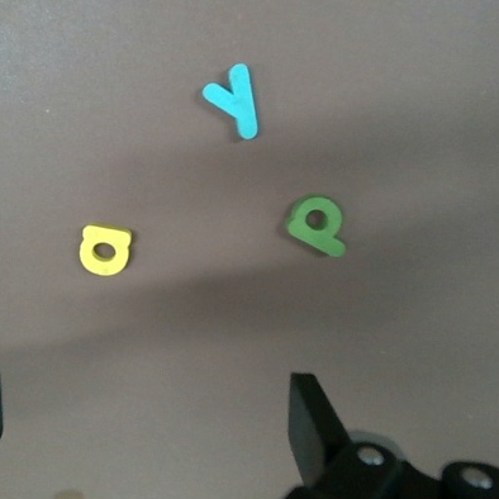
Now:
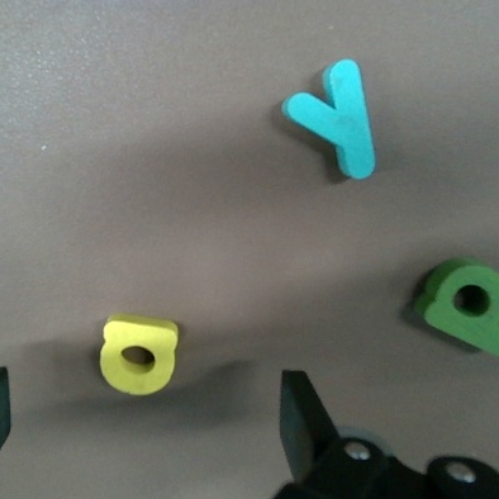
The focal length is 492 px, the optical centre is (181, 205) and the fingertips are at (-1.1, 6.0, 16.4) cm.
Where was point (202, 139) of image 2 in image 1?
[150, 110]
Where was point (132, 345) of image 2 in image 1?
[101, 242]
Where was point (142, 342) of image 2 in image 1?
[108, 240]
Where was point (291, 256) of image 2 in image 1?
[206, 188]
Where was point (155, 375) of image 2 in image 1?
[115, 262]
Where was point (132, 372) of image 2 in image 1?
[100, 260]
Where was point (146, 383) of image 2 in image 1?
[109, 267]
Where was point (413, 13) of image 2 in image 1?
[286, 37]
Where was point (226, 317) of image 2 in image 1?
[163, 227]
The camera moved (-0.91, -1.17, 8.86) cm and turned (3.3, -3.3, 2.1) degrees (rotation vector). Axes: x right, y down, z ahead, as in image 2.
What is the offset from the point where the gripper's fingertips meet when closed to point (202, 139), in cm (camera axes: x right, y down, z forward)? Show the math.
In image 1: (150, 110)
Lens distortion: small
Corrected for the turn = (150, 110) rotated by (-3.3, 3.3, -2.1) degrees = (176, 140)
Parallax in x = 176 - 202 = -26 px
Pixels from centre = 176 - 181 = -5 px
Depth = (focal length · move right - pixels from centre · move ahead) / parallax = (492 · (-0.91) - (-5) · 8.86) / (-26) = (-447.72 - (-44.3)) / (-26) = -403.42 / (-26) = 15.5 cm
Right of the camera = (x - centre x) · depth / focal length = (202 - 181) · 15.5 / 492 = 0.7 cm
Down from the camera = (y - centre y) · depth / focal length = (139 - 205) · 15.5 / 492 = -2.1 cm
From the fingertips = (right, down, depth) - fingertips = (0.7, -2.1, 15.5) - (-1.1, 6.0, 16.4) = (1.8, -8.1, -0.9) cm
Between the fingers? no
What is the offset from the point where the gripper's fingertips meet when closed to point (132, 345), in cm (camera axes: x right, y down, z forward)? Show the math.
In image 1: (101, 242)
Lens distortion: small
Corrected for the turn = (101, 242) rotated by (-3.3, 3.3, -2.1) degrees = (131, 273)
Parallax in y = 273 - 345 = -72 px
Pixels from centre = 273 - 205 = 68 px
Depth = (focal length · move down - pixels from centre · move ahead) / parallax = (492 · (-1.17) - 68 · 8.86) / (-72) = (-575.64 - 602.48) / (-72) = -1178.12 / (-72) = 16.4 cm
Right of the camera = (x - centre x) · depth / focal length = (132 - 181) · 16.4 / 492 = -1.6 cm
Down from the camera = (y - centre y) · depth / focal length = (345 - 205) · 16.4 / 492 = 4.7 cm
From the fingertips = (right, down, depth) - fingertips = (-1.6, 4.7, 16.4) - (-1.1, 6.0, 16.4) = (-0.5, -1.3, 0.0) cm
Between the fingers? maybe
